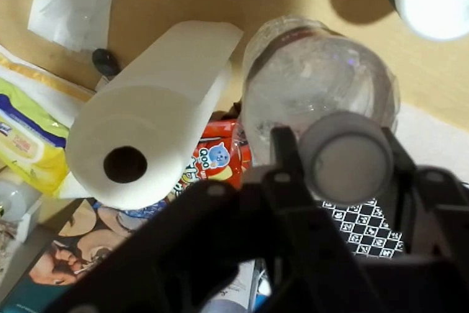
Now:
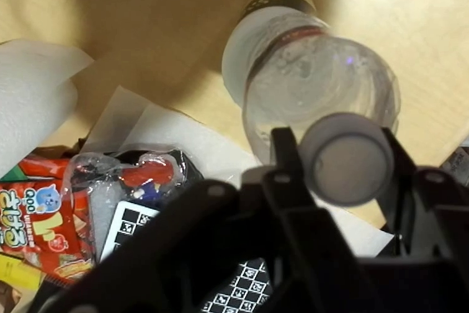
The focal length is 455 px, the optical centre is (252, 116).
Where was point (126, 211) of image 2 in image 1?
hidden
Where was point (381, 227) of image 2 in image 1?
out of view
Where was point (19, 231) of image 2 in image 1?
hidden
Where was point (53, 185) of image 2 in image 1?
[221, 143]
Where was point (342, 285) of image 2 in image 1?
on the gripper
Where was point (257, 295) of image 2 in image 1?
hidden
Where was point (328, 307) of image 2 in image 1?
on the gripper
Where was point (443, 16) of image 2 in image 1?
out of view
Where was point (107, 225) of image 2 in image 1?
hidden
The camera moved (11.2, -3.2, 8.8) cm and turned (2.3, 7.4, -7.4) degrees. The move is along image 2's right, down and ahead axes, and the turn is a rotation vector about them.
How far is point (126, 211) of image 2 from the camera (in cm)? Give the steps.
Match in image 1: hidden, so can't triangulate
Depth by eye ≈ 58.2 cm
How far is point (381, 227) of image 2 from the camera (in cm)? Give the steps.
Match in image 1: out of view, so can't triangulate
Depth by eye ≈ 64.2 cm
